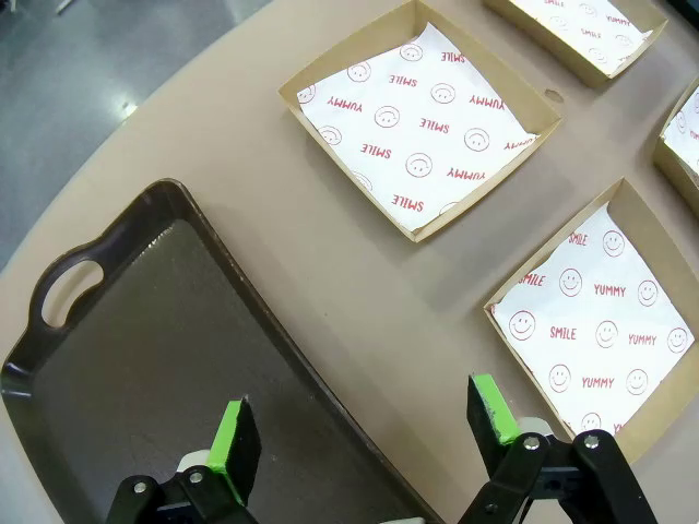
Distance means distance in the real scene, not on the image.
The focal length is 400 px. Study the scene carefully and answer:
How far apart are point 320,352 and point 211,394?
82 millimetres

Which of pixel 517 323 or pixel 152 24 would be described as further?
pixel 152 24

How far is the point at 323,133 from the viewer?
0.867 feet

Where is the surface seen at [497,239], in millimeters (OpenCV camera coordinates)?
(95, -18, 241)

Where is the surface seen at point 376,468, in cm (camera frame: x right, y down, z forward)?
(1.7, 12.6, 22.5)

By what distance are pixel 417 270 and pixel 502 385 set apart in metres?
0.091

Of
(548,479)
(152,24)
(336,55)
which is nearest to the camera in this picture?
(548,479)

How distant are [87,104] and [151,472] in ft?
4.191

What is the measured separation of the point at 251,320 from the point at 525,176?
0.680 ft

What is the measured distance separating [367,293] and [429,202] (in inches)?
2.77

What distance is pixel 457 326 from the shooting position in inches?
9.31

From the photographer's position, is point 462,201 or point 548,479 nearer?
point 548,479

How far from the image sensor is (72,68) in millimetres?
1096

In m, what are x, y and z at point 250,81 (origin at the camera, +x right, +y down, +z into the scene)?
(-0.079, -0.150, 0.288)

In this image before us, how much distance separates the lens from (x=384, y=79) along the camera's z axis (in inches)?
10.43

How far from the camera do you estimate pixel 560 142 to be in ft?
0.803

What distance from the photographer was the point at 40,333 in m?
0.273

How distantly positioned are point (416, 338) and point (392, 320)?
0.062 ft

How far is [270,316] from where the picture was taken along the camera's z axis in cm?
24.1

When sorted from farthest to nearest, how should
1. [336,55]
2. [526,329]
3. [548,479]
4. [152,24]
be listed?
[152,24] → [336,55] → [526,329] → [548,479]

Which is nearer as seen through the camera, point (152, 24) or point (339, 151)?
point (339, 151)

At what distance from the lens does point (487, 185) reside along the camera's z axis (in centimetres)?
24.0

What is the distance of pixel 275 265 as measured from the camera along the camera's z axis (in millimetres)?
259
